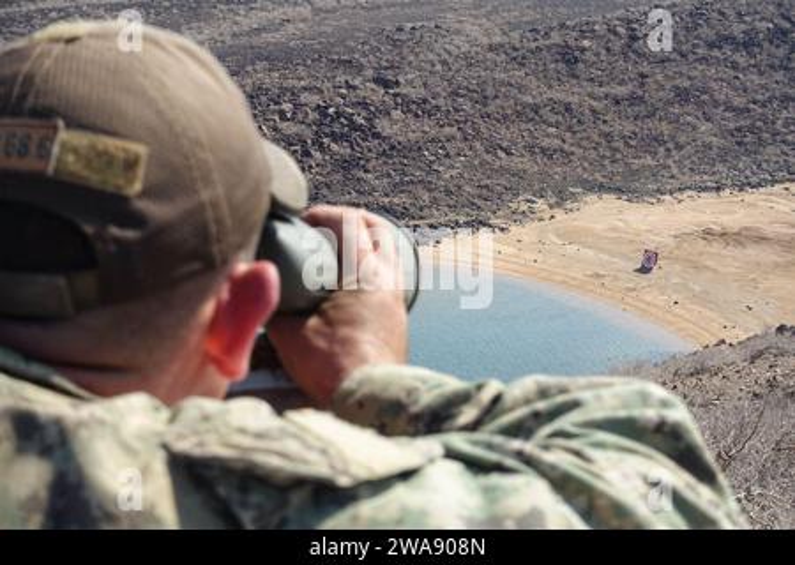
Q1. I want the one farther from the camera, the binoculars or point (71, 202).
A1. The binoculars.

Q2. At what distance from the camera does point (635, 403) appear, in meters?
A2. 1.28m.

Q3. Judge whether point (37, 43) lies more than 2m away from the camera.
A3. No.

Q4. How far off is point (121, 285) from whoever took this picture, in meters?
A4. 1.19m.

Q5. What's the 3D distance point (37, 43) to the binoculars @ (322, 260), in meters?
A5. 0.33m.

